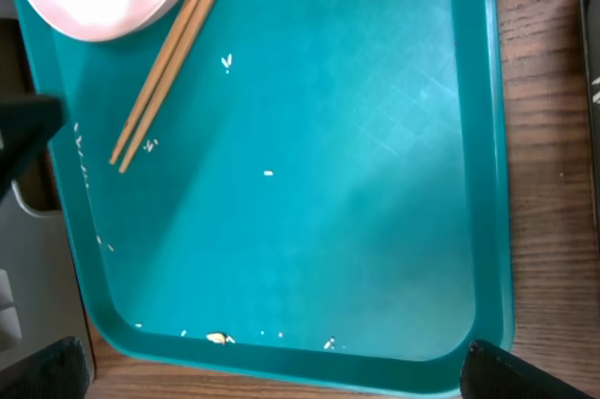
Prompt: In this wrist-cam shot, is the teal tray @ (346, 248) right of the fingers? True or false?
Response: True.

Prompt: How far is the teal tray beyond where the jaws currently end, along the gripper axis in mm? Digits only.
Response: 123

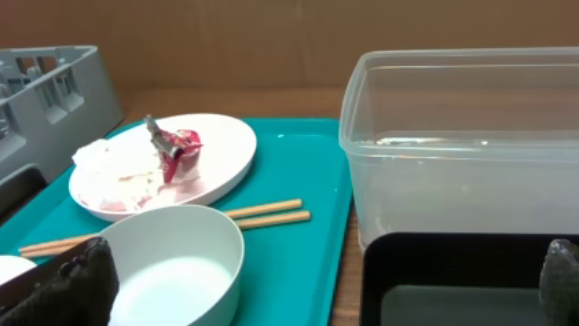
Prompt: In this wrist-cam shot, is the bowl @ (175, 244) right of the fingers? True or false?
Response: False.

Prompt: How far is the teal tray @ (300, 164) beyond where the jaws currently end, along the gripper axis in mm? Digits only.
Response: 321

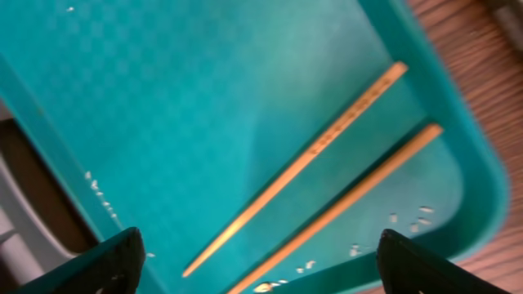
Prompt: In this wrist-cam shot, is the teal tray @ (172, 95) right of the fingers? True or false?
Response: False.

Prompt: How far is the teal tray beyond where the jaws currently end, along the gripper axis in mm? Digits only.
Response: 130

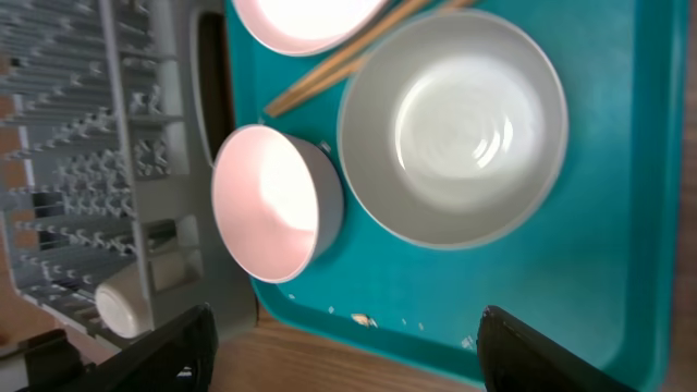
Prompt: In this wrist-cam shot, is the bowl @ (453, 119) right of the fingers? True or false?
Response: True.

Prompt: How far is the bowl @ (453, 119) beyond where the jaws currently end, along the gripper axis in mm? Digits only.
Response: 147

